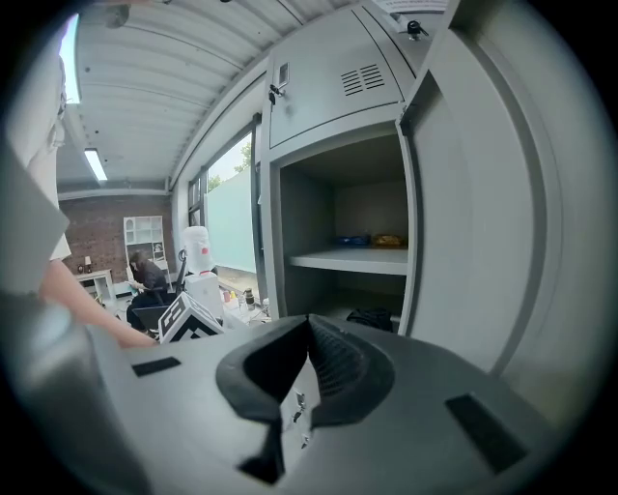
Where along the depth axis is the point at (272, 132), counting from the camera? In metres, please. Roughly is fine. Answer: 0.26 m
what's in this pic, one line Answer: A fisheye view over a black-tipped gripper facing an open grey metal cabinet, with a room and a person in the background.
Taking the point at (294, 217) as the reference, how far behind it is the point at (204, 135) in depth? In metres, please. Roughly is fine. Answer: 1.15 m
Who is nearer to the camera, the point at (381, 259) or the point at (349, 285)? Answer: The point at (381, 259)
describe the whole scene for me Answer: A gripper with dark ridged fingers points towards a grey metal locker whose lower door is open, showing a few small items inside. To the left there's a window, a water dispenser with a bottle on top, and someone's arm close to the camera. Further back, a person in dark clothes is near a brick wall with white furniture.
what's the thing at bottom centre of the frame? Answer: black gripper fingers
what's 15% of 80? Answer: 12
How much distance separates the camera from the shelf @ (337, 259)? In metres, please. Roughly is fine. Answer: 0.29 m
